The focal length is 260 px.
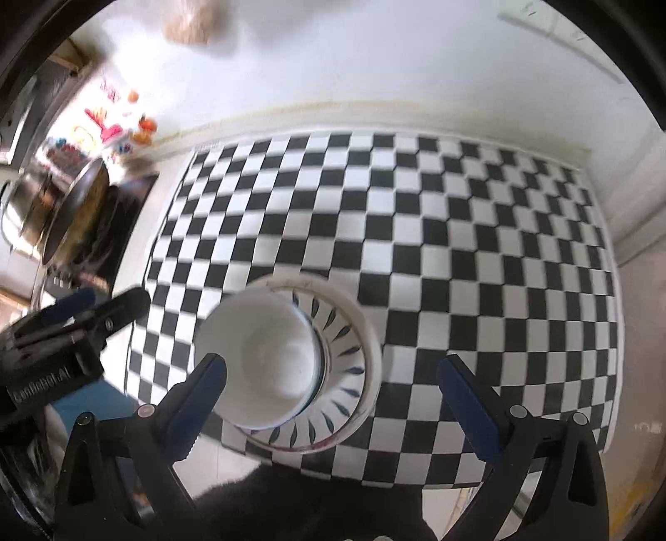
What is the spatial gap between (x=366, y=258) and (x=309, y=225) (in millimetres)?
93

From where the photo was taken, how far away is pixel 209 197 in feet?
1.350

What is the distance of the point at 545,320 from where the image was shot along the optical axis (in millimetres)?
251

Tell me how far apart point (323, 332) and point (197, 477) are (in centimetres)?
31.5

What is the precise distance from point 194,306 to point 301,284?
0.188 metres

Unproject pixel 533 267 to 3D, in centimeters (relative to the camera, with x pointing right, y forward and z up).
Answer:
(28.1, 27.4, 2.2)

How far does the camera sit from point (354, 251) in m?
0.328

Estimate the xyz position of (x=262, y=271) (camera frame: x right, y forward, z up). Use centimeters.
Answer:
(-9.5, 34.3, 1.6)

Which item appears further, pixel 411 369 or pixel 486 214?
pixel 486 214

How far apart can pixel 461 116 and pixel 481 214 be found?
19.1 centimetres

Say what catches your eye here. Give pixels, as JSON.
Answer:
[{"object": "stacked bowls", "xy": [266, 358]}]

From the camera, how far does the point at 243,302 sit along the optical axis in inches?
8.02

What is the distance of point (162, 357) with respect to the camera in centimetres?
33.4

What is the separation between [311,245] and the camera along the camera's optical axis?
1.121 feet

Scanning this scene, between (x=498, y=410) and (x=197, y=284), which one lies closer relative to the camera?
(x=498, y=410)

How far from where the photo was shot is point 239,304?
8.04 inches

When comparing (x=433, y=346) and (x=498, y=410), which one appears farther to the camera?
(x=433, y=346)

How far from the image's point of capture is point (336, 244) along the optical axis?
336 millimetres
